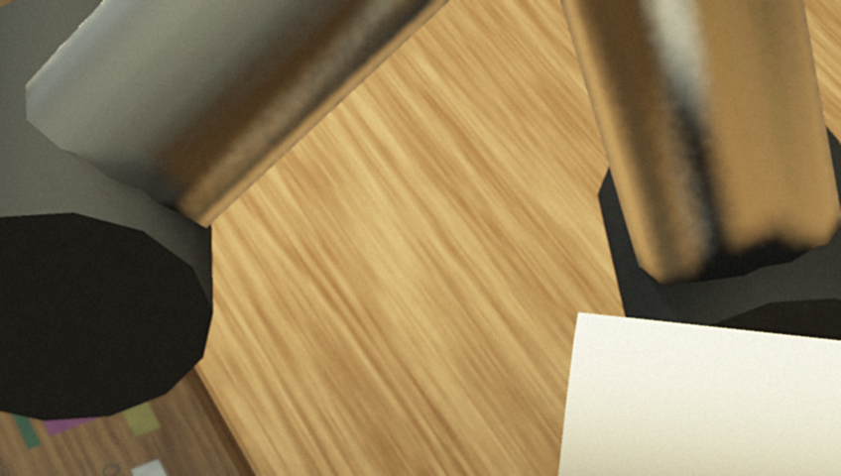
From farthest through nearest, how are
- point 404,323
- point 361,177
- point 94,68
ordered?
1. point 361,177
2. point 404,323
3. point 94,68

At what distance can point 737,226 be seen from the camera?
62.0cm

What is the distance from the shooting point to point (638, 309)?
2.209 feet

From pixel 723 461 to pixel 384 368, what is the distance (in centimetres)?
50.7

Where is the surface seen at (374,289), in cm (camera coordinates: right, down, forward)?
(-2.2, 2.4, 86.7)

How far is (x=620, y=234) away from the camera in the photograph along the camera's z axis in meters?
0.70

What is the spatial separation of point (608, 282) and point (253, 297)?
16.7 centimetres

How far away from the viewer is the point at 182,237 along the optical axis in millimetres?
582

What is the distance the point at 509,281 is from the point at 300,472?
0.15m

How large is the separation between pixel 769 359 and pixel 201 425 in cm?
151.4

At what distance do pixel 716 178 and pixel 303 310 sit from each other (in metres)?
0.30

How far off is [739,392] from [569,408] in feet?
0.10

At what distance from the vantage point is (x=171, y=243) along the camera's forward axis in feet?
1.88

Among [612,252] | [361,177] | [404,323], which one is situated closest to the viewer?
[612,252]

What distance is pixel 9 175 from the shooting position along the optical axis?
0.57 m

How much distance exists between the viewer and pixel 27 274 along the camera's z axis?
57.3 centimetres

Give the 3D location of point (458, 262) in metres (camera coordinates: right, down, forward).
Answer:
(0.018, 0.012, 0.880)

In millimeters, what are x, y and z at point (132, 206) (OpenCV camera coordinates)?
(-89, -10, 569)

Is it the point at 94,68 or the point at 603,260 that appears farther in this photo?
the point at 603,260

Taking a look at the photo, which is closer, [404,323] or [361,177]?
[404,323]

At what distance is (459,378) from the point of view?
0.83m

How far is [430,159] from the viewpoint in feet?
3.05
